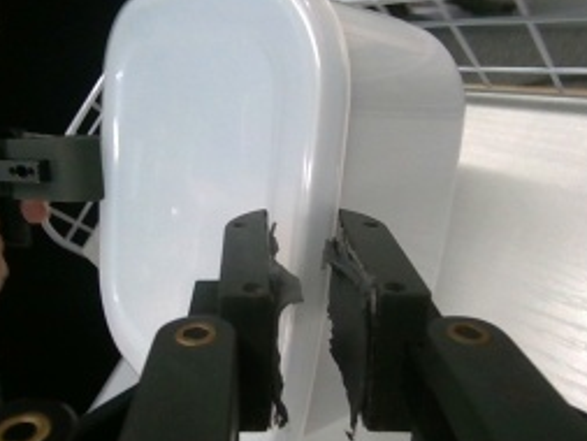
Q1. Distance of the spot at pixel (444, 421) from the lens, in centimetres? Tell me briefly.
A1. Along the camera's viewing axis, the spot at pixel (444, 421) is 7 cm out.

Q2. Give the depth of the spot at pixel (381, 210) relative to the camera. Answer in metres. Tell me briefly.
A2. Along the camera's viewing axis, the spot at pixel (381, 210) is 0.16 m out.

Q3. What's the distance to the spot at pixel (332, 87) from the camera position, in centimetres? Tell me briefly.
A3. The camera is separated from the spot at pixel (332, 87) by 10 cm.

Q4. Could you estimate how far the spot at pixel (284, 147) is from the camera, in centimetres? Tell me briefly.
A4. From the lens, the spot at pixel (284, 147) is about 11 cm away.

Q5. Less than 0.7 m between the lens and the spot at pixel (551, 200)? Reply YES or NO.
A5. YES

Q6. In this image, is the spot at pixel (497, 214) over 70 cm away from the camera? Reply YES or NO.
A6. NO

